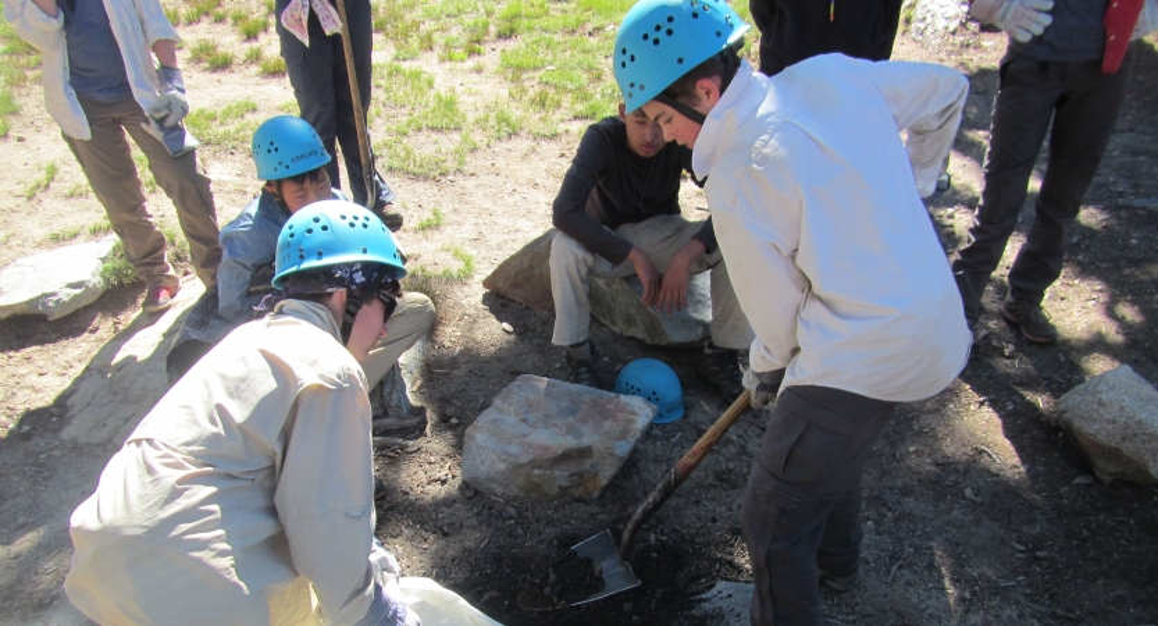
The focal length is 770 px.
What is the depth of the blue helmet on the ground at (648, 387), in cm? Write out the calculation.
Endpoints: (624, 365), (683, 414)
Actual size ~ 34.5 cm
Size in the image = sqrt((683 - 624)**2 + (414 - 365)**2) = 77 px
Depth = focal length * actual size / size in the image = 770 * 34.5 / 77 = 345.0 cm
